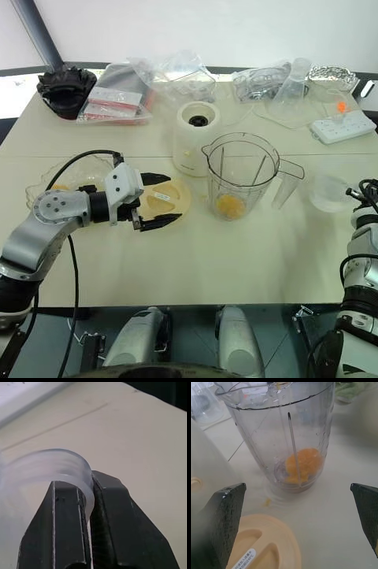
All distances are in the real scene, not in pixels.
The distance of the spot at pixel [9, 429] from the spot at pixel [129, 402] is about 140 mm.
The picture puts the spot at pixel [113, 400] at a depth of 346 mm.
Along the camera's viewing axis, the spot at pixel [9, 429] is 308 mm out.
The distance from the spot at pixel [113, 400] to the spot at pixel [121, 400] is 8 mm.
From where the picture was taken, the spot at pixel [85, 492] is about 80 mm away.
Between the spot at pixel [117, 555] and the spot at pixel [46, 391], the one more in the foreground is the spot at pixel [117, 555].
